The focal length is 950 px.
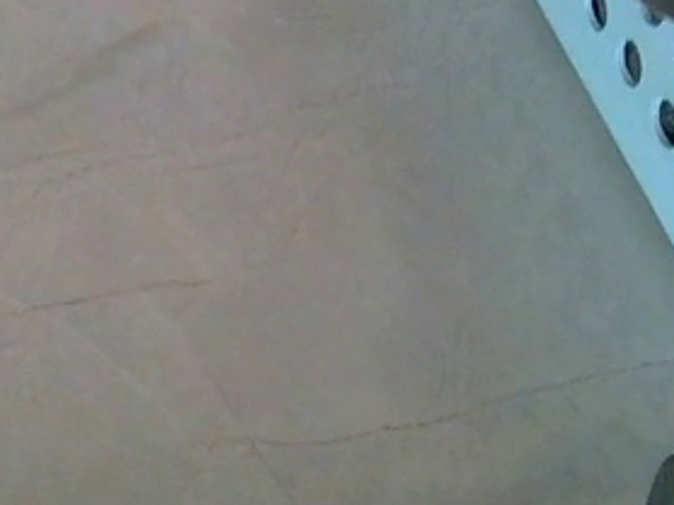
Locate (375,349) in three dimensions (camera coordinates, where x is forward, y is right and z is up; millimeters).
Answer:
(176, 6, -17)

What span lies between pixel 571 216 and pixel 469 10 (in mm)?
59

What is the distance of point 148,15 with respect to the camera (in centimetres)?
21.9

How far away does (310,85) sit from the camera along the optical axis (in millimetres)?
210

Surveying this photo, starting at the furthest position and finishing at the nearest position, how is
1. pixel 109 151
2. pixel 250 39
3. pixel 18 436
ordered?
pixel 250 39
pixel 109 151
pixel 18 436

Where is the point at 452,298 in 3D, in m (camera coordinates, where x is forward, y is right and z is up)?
(0.183, 0.021, -0.008)

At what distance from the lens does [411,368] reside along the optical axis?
175mm

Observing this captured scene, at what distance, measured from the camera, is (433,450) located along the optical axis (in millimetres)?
167

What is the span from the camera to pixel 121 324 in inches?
6.88

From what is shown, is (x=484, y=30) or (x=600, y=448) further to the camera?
(x=484, y=30)

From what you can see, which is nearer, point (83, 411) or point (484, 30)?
point (83, 411)

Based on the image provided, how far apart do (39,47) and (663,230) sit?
13.8 centimetres

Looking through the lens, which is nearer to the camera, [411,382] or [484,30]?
[411,382]

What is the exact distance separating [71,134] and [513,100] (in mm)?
95

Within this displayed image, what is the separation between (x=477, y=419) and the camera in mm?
171

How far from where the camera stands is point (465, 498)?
163mm

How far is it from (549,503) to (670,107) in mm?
75

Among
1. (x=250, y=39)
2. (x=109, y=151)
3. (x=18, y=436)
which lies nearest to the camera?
(x=18, y=436)

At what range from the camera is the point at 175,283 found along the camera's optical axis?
0.180 meters

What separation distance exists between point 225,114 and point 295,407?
6.8cm

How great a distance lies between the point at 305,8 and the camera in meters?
0.224

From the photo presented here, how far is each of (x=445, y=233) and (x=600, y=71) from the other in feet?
0.157

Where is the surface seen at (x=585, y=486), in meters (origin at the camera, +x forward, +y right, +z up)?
(0.166, 0.039, -0.037)
